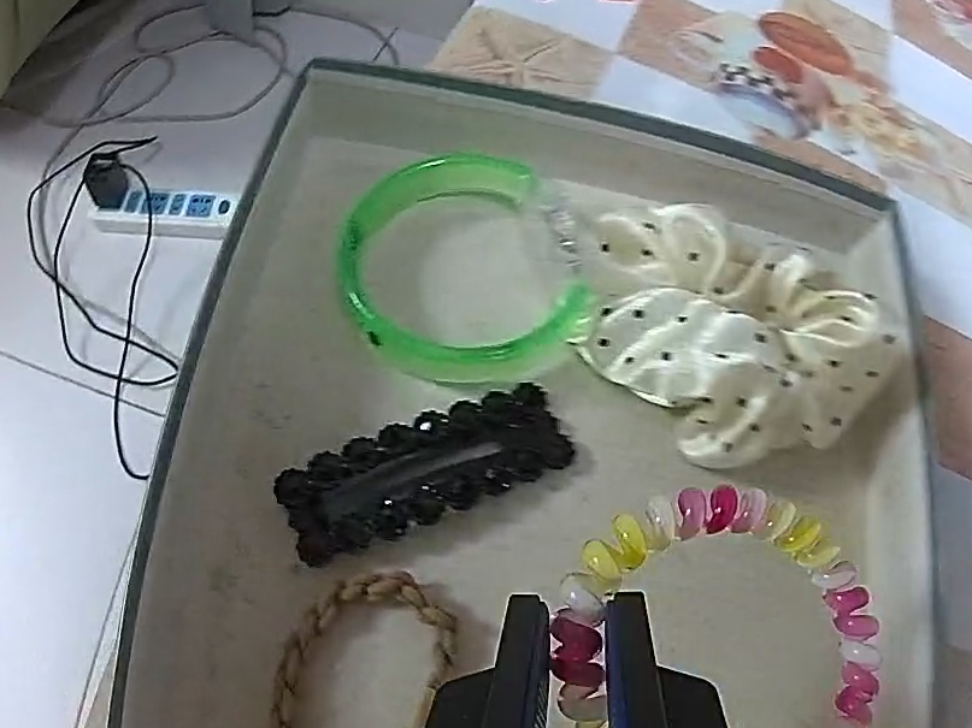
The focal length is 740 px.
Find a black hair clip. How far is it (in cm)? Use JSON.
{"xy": [360, 496], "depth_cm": 18.6}
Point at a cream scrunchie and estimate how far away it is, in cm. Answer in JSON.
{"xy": [767, 355], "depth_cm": 20.1}
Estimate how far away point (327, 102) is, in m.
0.218
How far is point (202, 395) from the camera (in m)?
0.175
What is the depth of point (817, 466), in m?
0.233
